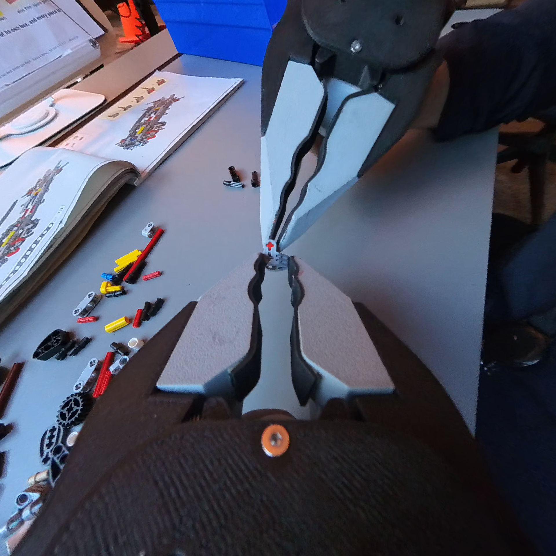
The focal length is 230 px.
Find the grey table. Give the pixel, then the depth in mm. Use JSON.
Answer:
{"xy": [391, 240], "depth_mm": 201}

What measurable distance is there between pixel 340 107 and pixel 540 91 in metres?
0.234

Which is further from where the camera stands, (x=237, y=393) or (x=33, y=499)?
(x=33, y=499)

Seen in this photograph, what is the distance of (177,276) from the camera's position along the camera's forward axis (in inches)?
8.35

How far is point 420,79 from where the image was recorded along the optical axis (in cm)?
12.3

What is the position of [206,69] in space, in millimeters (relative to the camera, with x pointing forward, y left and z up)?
(443, 136, 395)

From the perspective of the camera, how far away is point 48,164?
302 millimetres

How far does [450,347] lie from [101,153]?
0.457 metres

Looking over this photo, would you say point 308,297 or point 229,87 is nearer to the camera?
point 308,297

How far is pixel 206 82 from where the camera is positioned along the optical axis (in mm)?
405

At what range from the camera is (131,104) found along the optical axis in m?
0.398

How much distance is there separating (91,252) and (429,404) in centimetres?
30.0

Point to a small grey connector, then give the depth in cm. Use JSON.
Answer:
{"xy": [278, 261], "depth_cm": 13.9}

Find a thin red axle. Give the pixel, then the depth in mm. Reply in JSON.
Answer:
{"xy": [270, 245], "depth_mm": 141}

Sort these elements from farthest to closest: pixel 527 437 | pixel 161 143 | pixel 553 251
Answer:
pixel 161 143 > pixel 553 251 > pixel 527 437

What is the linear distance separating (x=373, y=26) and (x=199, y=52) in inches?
20.84

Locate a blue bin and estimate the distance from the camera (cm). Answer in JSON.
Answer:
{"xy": [216, 33], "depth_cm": 41.6}

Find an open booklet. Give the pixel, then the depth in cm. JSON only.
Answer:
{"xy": [90, 168], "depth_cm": 25.6}

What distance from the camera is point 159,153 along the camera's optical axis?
30.9cm

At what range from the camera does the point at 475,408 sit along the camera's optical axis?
13.6 centimetres

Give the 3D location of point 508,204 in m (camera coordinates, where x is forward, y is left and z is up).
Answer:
(0.989, -0.977, 0.310)

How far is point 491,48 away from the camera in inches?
7.72
